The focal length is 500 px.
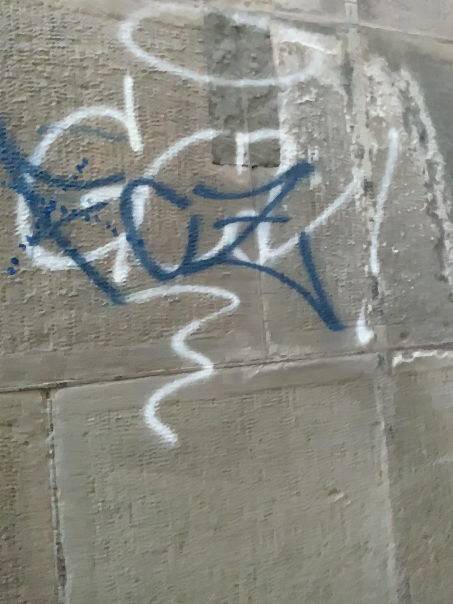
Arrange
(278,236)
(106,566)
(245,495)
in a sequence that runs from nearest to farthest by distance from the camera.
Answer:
(106,566)
(245,495)
(278,236)

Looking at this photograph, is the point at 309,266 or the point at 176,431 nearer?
the point at 176,431

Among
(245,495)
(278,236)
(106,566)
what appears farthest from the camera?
(278,236)

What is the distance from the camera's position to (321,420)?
49.4 inches

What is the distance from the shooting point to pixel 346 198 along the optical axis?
4.38 ft

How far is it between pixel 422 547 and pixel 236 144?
1.16 metres

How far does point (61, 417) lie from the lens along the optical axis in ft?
3.47

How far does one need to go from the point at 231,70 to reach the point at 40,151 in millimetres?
515

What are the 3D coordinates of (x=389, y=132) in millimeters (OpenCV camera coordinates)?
(457, -456, 1399)

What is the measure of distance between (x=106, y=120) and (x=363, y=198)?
0.69 m

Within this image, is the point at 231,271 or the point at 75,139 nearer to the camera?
the point at 75,139

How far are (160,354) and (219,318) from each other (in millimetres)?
163

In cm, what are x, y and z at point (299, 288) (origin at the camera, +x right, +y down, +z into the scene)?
(19, -2, 126)

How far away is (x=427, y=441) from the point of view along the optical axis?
1347 mm

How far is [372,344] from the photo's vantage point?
1.33 meters

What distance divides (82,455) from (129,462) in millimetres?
102

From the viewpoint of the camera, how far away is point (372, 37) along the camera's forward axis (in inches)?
55.6

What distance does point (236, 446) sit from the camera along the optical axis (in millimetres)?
1177

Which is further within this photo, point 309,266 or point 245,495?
point 309,266

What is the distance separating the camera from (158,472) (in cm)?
111

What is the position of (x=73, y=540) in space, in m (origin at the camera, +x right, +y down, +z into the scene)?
(-0.32, 0.51, 1.04)

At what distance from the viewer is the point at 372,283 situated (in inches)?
52.9

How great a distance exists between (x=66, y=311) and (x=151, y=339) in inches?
7.7
